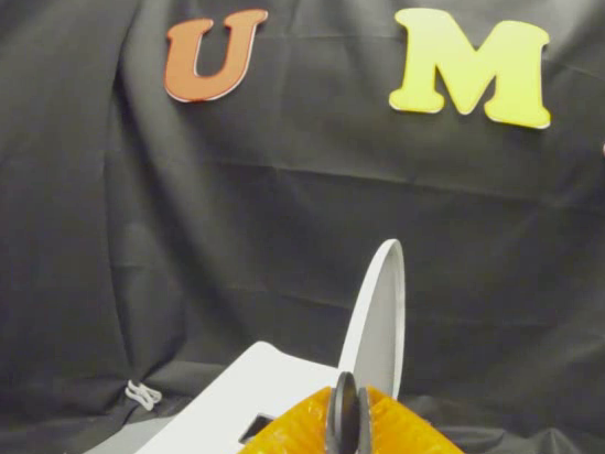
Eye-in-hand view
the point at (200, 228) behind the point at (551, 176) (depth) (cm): 37
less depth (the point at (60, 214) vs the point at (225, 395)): point at (225, 395)
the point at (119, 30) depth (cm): 83
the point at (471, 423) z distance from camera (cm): 91
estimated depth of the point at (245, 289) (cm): 109
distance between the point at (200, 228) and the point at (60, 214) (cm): 46
